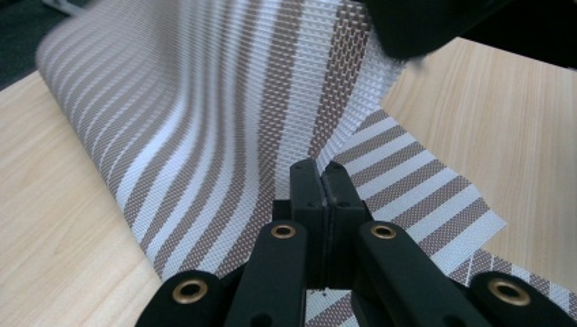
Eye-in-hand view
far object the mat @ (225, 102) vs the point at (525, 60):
point at (525, 60)
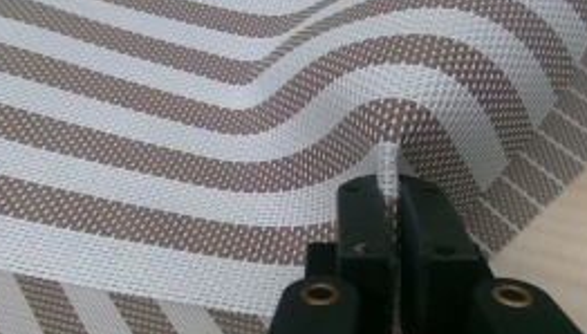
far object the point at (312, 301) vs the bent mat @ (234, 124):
bent mat @ (234, 124)
